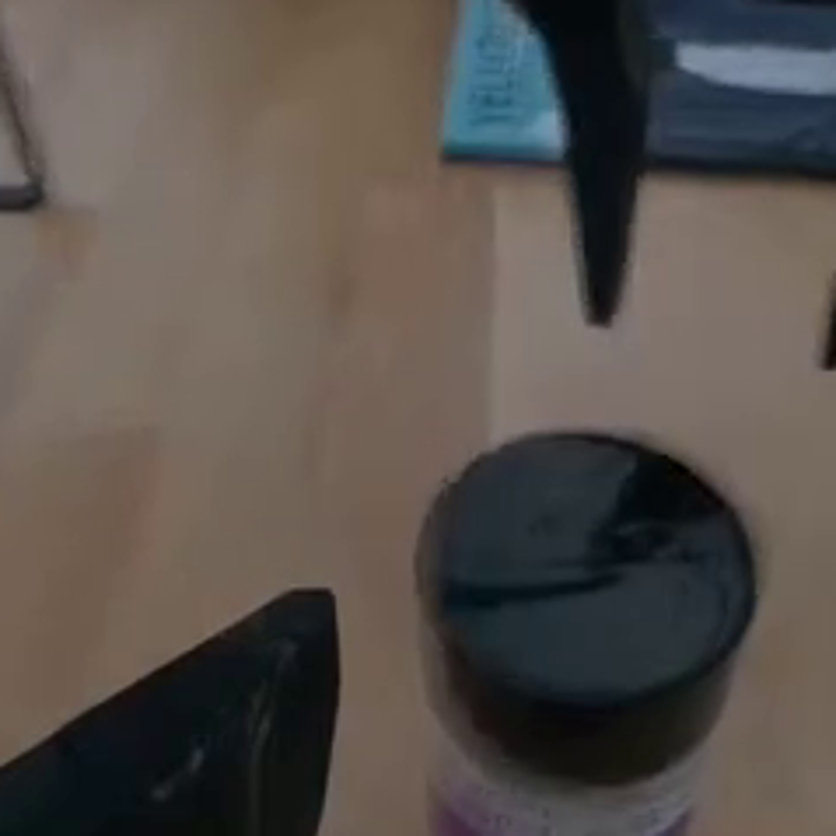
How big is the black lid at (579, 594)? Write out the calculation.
Actual size ≈ 4.5 cm
Edges: (522, 761), (631, 443)
Size in the image = sqrt((631 - 522)^2 + (761 - 443)^2) = 336 px
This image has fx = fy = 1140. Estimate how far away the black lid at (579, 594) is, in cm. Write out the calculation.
Distance from the camera = focal length * actual size / size in the image = 1140 * 4.5 / 336 = 15.3 cm
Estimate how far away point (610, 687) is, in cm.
13.5
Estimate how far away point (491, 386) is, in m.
0.323
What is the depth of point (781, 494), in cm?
30.0
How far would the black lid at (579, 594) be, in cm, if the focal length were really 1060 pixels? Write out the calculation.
Distance from the camera = focal length * actual size / size in the image = 1060 * 4.5 / 336 = 14.2 cm
